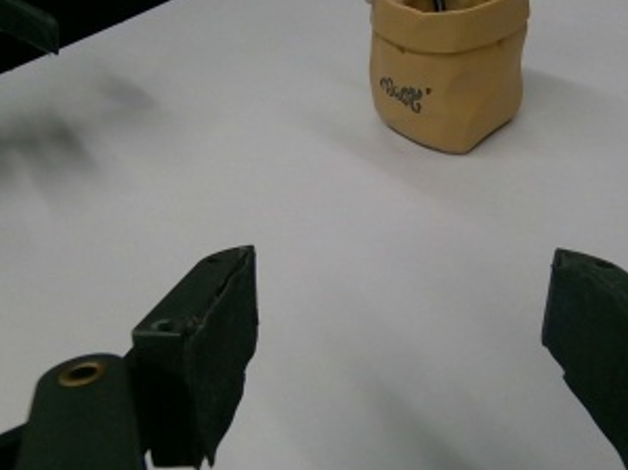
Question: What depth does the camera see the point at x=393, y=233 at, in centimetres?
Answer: 21.7

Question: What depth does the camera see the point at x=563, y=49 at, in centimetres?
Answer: 29.0

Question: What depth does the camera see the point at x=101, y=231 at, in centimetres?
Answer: 28.0

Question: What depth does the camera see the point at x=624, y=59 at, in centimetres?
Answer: 26.6

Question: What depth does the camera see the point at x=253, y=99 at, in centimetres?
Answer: 34.3

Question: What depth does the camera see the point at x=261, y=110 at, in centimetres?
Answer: 32.9

